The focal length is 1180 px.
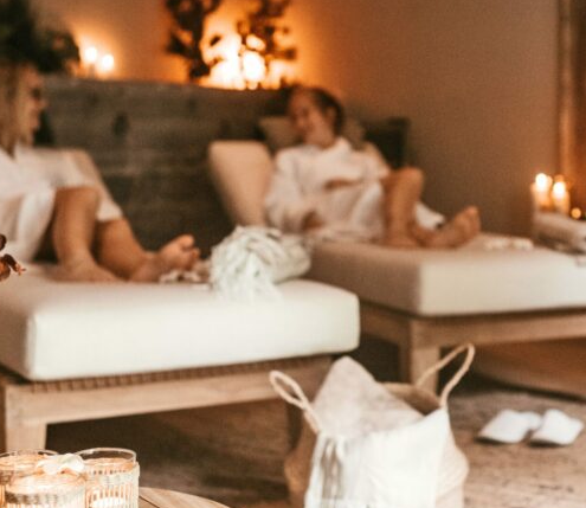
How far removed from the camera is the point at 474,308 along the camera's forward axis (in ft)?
10.6

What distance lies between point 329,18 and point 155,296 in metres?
4.05

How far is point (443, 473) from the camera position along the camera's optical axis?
231 cm

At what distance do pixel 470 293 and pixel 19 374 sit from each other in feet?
4.19

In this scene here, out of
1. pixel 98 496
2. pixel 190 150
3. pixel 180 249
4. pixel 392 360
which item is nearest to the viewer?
pixel 98 496

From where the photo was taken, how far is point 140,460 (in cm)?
293

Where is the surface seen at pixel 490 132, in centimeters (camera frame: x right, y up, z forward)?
(98, 60, 581)

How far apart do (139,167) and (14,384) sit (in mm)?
2489

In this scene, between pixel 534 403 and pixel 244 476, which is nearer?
pixel 244 476

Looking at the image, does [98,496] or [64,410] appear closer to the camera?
[98,496]

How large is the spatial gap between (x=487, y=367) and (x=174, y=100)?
1.84 metres

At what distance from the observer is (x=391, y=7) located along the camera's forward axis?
6.15 meters

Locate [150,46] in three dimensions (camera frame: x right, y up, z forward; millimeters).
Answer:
(-769, 1122, 6399)

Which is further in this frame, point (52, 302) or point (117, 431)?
point (117, 431)

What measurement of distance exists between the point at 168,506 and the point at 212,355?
97 centimetres

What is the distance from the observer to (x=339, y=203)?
14.3 ft

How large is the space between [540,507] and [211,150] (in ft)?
7.54

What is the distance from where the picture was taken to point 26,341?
2469mm

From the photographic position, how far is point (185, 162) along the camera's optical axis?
16.6ft

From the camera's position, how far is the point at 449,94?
5.95 m

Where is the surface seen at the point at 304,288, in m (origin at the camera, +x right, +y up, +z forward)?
(0.03, -0.08, 2.87)

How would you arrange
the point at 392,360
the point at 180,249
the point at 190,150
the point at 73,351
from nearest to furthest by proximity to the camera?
the point at 73,351 < the point at 180,249 < the point at 392,360 < the point at 190,150

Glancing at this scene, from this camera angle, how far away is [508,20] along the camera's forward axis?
569 centimetres
